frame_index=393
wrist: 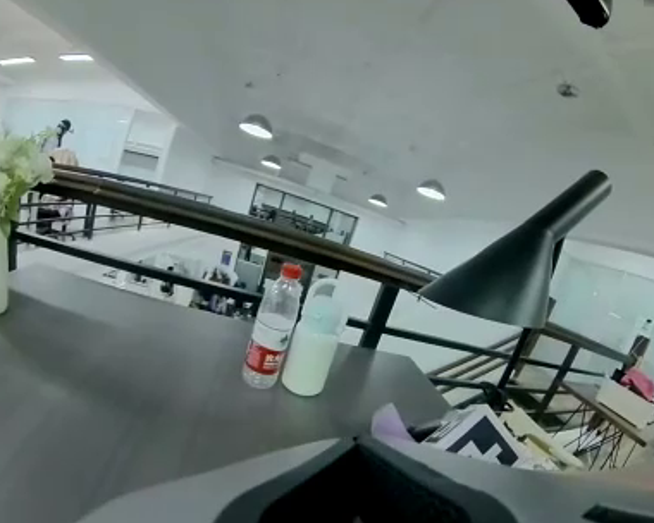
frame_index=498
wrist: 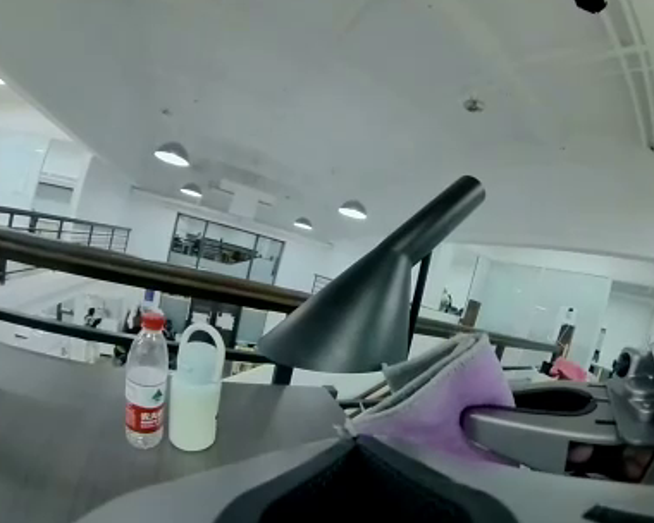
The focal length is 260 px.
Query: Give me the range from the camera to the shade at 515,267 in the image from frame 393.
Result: 0.23m.
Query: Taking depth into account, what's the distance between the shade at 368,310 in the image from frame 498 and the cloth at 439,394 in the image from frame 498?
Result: 0.10m.
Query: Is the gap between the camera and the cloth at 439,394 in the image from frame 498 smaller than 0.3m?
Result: Yes.
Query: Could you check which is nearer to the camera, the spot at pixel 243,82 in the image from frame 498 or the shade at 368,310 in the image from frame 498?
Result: The shade at 368,310 in the image from frame 498.
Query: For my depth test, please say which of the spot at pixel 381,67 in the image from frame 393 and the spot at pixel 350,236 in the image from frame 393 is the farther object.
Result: The spot at pixel 350,236 in the image from frame 393.
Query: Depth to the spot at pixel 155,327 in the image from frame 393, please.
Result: 0.50m.
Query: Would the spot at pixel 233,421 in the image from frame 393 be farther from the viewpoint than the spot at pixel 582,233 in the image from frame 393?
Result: No.
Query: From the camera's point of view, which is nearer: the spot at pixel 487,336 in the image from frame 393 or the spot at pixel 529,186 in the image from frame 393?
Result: The spot at pixel 487,336 in the image from frame 393.
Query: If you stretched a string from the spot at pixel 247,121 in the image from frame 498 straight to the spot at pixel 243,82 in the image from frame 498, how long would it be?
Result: 0.83m.
